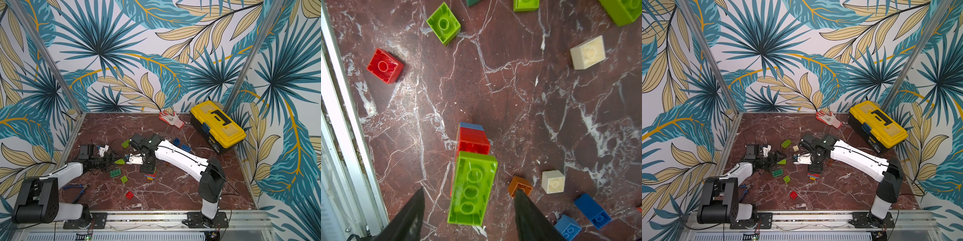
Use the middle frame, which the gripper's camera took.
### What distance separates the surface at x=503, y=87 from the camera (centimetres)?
22.6 centimetres

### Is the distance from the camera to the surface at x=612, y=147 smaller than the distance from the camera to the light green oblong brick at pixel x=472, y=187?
no

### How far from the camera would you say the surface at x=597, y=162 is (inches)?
11.6 inches

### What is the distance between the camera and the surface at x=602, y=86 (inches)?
9.9 inches

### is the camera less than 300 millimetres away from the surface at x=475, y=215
yes

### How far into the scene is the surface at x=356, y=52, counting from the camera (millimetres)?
179 millimetres

